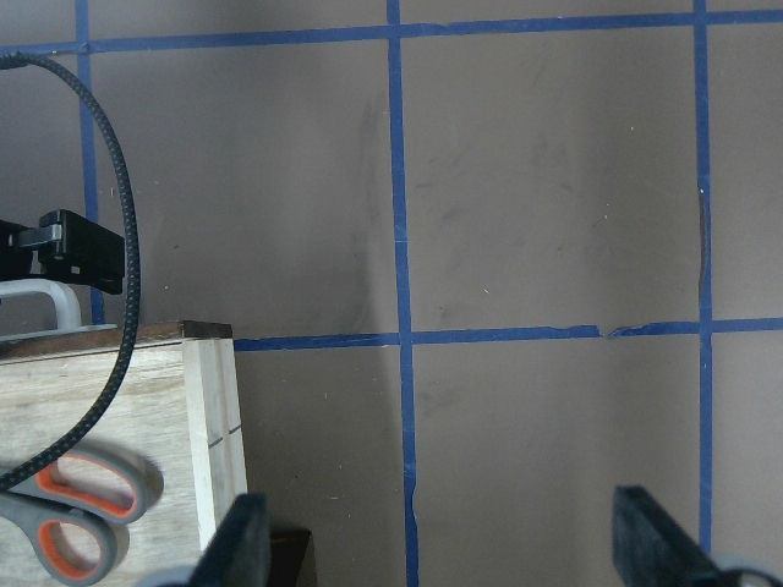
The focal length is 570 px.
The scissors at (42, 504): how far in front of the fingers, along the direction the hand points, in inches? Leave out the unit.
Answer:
6.4
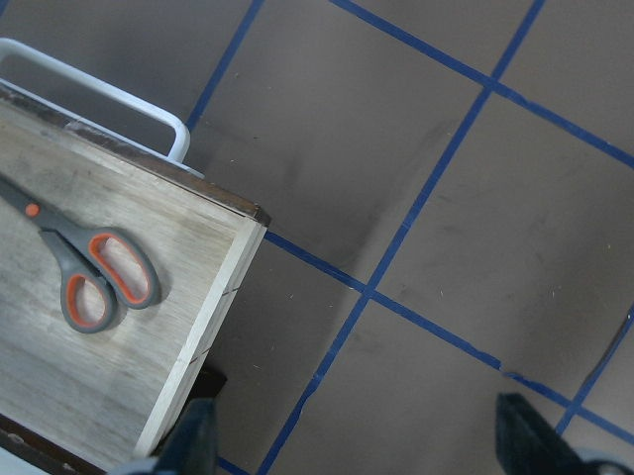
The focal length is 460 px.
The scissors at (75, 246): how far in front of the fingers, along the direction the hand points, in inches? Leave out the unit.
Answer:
7.9
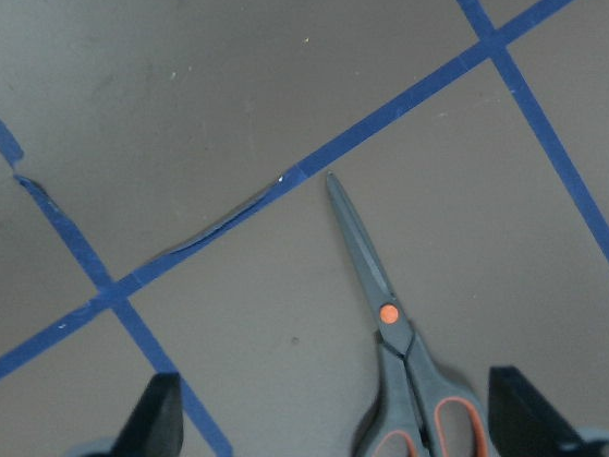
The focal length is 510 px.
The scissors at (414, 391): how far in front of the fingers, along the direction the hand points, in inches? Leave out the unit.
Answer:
4.1
